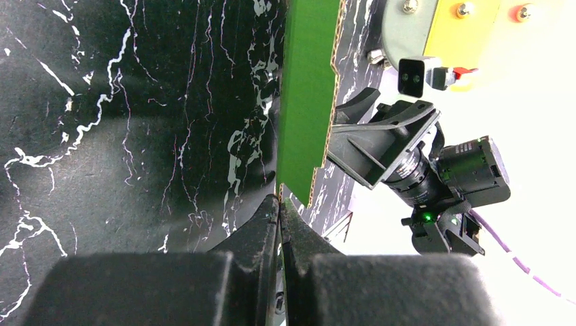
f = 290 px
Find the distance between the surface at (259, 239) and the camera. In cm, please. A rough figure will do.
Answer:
Depth: 9 cm.
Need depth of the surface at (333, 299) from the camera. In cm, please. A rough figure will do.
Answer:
It's 3 cm away.
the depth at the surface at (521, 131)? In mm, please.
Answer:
About 605 mm.
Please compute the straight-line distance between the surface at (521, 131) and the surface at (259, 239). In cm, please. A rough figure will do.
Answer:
Estimated: 73 cm.
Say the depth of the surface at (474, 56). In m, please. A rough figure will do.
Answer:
That's 0.44 m.
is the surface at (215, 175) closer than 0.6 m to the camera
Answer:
Yes
